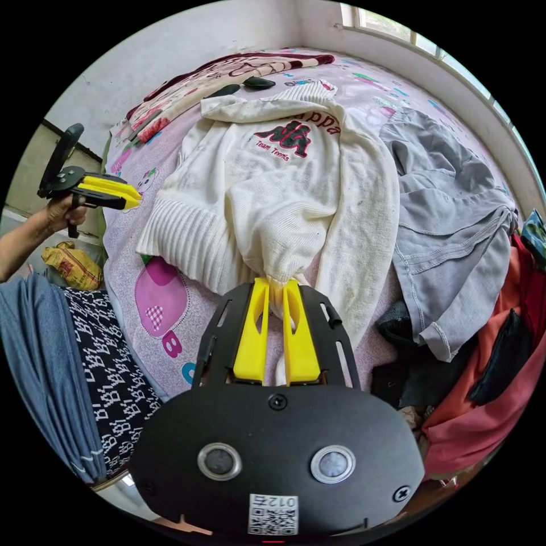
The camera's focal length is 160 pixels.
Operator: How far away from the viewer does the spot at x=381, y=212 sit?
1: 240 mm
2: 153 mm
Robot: 1
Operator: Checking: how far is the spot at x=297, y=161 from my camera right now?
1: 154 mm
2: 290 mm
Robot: 2
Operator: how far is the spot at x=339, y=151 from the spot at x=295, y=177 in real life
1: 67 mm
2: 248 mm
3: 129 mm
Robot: 3
